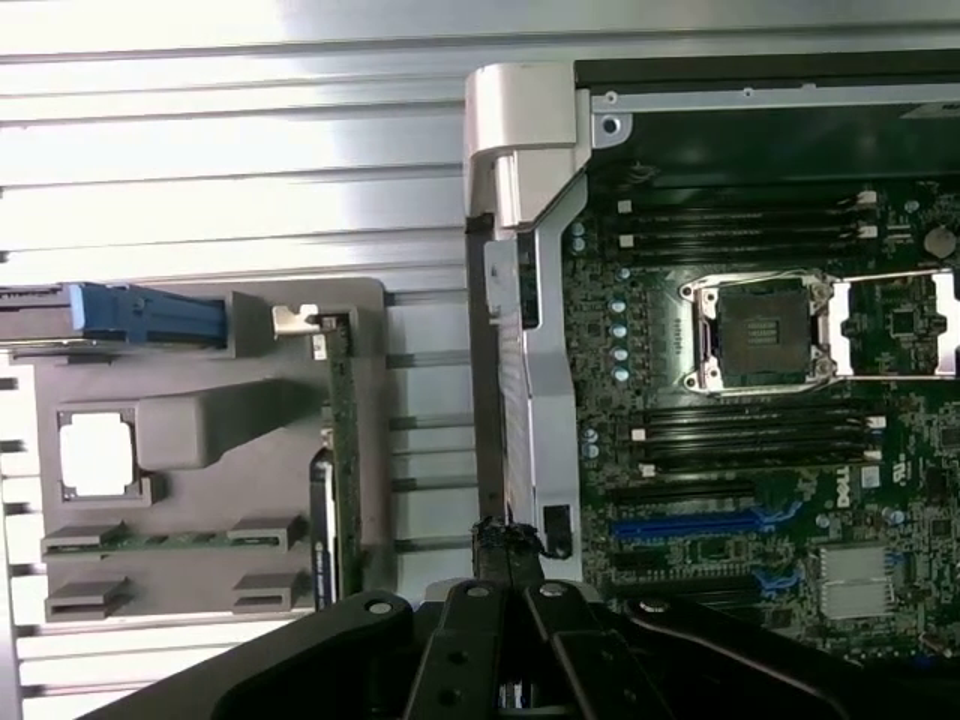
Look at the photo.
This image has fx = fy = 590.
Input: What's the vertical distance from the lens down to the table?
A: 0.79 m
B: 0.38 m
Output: B
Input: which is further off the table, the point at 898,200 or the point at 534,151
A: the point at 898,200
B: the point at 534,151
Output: B
